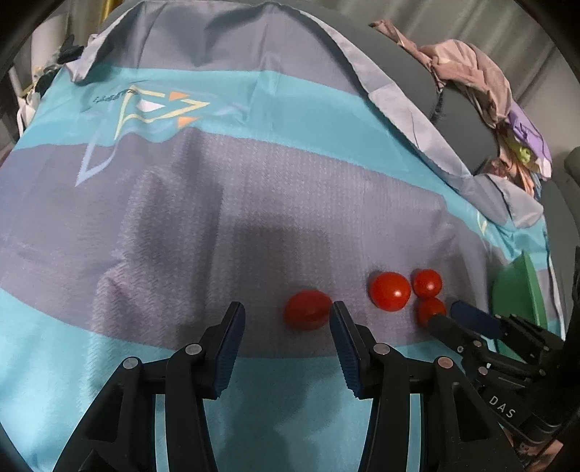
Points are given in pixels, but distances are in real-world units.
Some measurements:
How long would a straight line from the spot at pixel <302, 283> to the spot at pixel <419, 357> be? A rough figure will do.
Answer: Around 13 cm, point to point.
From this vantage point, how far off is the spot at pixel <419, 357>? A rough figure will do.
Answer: I'd estimate 15 cm.
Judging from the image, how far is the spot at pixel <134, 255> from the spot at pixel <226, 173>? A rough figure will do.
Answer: Approximately 10 cm.
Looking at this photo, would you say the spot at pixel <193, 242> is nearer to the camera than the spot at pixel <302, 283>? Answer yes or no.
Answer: Yes
